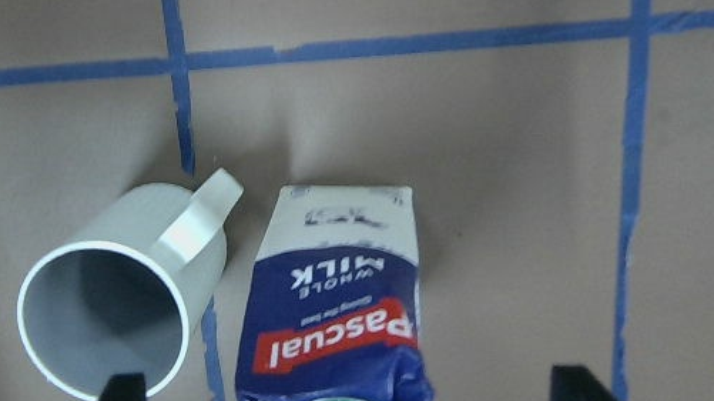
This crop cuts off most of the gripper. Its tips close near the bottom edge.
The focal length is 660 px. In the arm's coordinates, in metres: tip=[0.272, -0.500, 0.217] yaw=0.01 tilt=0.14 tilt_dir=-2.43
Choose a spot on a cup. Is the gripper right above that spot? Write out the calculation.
Cup: at (113, 301)
Where the gripper would land: (355, 235)
Gap right in the image ≈ -0.136 m
Gap up in the image ≈ -0.064 m
Image right, in the arm's axes = (cos(yaw), sin(yaw)) = (cos(0.01), sin(0.01)) = (1.000, 0.010)
Image up, in the arm's axes = (-sin(yaw), cos(yaw)) = (-0.010, 1.000)
Move = gap right × image right + gap up × image up = -0.136 × (1.000, 0.010) + (-0.064) × (-0.010, 1.000) = (-0.135, -0.065) m
New position = tip + move = (0.272, -0.500) + (-0.135, -0.065) = (0.137, -0.565) m
Length of the move = √((-0.135)² + (-0.065)²) = 0.150 m
Lined up (within 0.02 m)? 0.150 ≥ 0.02, so no
